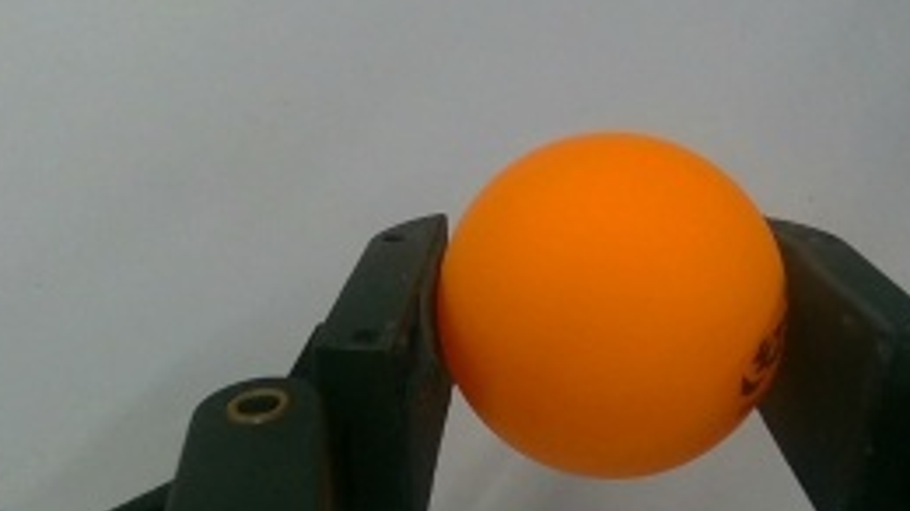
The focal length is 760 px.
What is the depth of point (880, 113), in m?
0.205
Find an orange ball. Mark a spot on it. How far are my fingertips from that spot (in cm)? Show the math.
Where the fingertips would meet: at (589, 283), depth ~ 11.2 cm
Orange ball: at (610, 274), depth ~ 8.0 cm
Ahead = object depth - fingertip depth = 8.0 - 11.2 = -3.2 cm
Right of the fingertips ~ -0.1 cm
Down from the fingertips ~ -0.1 cm
Distance = sqrt(ahead**2 + right**2 + down**2) = sqrt((-3.2)**2 + (-0.1)**2 + (-0.1)**2) = 3.2 cm
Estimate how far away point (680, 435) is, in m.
0.085
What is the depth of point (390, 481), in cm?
7.8
